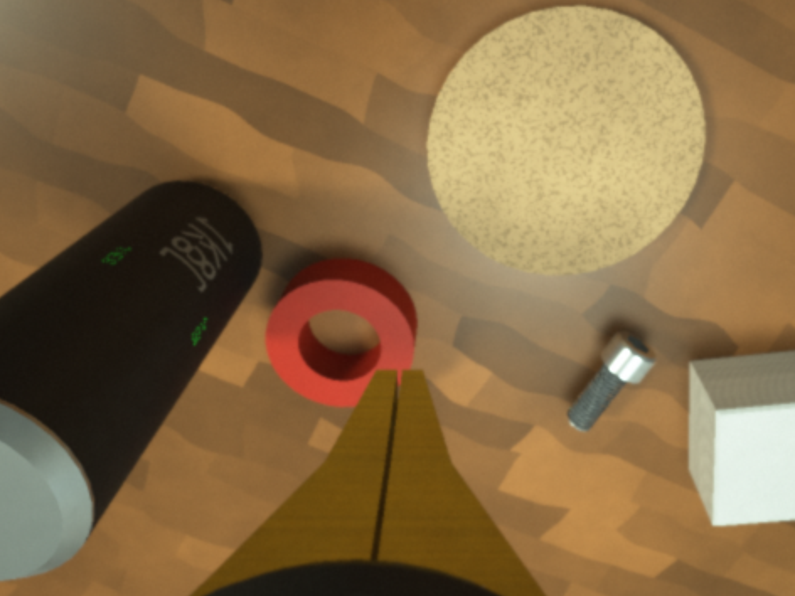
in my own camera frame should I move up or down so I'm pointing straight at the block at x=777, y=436 Down
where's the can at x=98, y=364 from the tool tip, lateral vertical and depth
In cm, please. 6.9 centimetres to the left, 0.3 centimetres up, 0.4 centimetres forward
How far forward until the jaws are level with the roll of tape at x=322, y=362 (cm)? 9.9 centimetres
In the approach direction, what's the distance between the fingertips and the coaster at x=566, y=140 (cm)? 10.4 centimetres
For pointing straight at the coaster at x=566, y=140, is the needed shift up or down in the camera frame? Up
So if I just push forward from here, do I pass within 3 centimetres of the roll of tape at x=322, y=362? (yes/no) No
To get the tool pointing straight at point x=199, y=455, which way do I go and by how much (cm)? 10.3 centimetres to the left, 12.2 centimetres down
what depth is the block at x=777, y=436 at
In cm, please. 24.5 centimetres
